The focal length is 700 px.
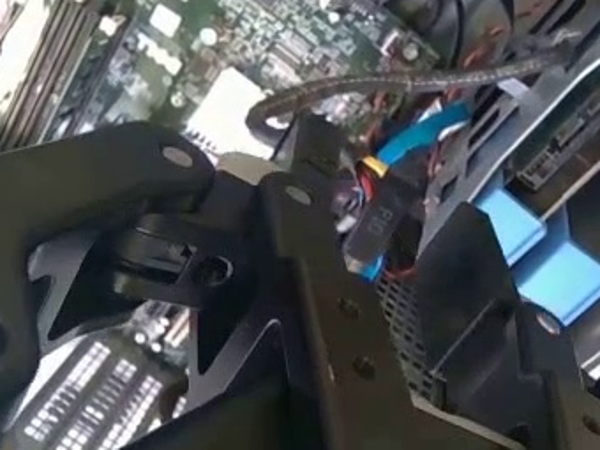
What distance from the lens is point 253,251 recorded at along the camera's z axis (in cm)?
10.8

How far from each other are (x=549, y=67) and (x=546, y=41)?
17 mm

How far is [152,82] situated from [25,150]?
29.3 centimetres

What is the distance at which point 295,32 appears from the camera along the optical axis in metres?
0.345

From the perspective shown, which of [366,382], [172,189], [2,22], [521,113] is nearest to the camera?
[366,382]

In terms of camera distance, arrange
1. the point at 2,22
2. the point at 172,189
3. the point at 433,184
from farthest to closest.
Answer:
the point at 2,22
the point at 433,184
the point at 172,189

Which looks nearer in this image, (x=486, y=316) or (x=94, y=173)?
(x=94, y=173)

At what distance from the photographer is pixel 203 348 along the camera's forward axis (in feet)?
0.376

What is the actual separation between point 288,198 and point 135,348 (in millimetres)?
391

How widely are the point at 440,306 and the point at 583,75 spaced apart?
10.5 centimetres

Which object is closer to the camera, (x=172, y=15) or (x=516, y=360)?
(x=516, y=360)

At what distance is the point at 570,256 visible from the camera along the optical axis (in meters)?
0.217

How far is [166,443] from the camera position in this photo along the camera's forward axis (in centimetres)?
7.2

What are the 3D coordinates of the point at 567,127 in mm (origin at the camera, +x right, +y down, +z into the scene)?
(81, -29, 204)

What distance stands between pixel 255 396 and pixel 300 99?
0.450ft

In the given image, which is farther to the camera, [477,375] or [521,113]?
[521,113]

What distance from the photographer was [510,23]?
247 mm

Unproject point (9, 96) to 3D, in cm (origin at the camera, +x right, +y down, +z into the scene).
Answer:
(-15.9, -7.1, 39.8)

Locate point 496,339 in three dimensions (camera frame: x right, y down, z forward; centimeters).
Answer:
(3.4, 2.0, 11.7)

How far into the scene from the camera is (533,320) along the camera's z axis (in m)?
0.116

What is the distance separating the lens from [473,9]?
32.7 cm

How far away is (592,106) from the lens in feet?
0.653

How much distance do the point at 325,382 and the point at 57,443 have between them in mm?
368
